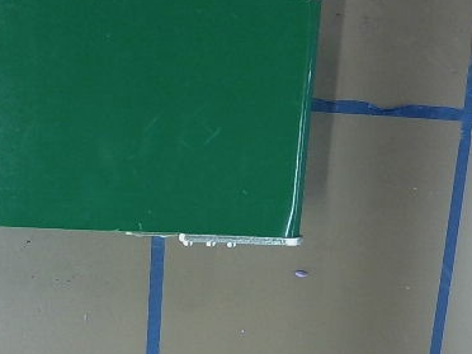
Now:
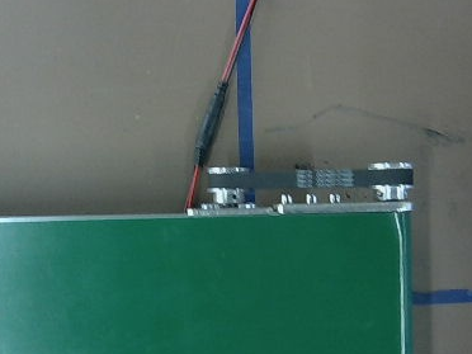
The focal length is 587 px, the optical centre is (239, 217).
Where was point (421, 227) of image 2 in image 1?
[333, 37]
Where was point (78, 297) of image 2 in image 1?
out of view
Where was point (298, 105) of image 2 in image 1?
out of view
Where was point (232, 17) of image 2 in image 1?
out of view
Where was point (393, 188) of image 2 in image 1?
out of view
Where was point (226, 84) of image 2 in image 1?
out of view
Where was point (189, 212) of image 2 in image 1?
out of view
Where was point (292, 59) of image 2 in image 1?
out of view
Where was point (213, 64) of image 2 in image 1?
out of view
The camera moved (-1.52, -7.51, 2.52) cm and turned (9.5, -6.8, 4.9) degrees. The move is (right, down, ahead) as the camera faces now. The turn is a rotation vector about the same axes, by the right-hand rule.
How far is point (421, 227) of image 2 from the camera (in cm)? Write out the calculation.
Same point in image 1: (333, 37)
Lens distortion: small
Without the rotation = (333, 37) rotated by (-9.5, 6.8, -4.9) degrees = (390, 126)
Parallax in y = 126 - 227 = -101 px
Pixels from centre = 126 - 217 = -91 px
Depth = (focal length × move down - pixels from centre × move ahead) / parallax = (587 × (-7.51) - (-91) × 2.52) / (-101) = (-4408.37 - (-229.32)) / (-101) = -4179.05 / (-101) = 41.4 cm
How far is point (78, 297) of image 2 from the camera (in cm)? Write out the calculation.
Same point in image 1: out of view, so can't triangulate
Depth by eye ≈ 32.9 cm
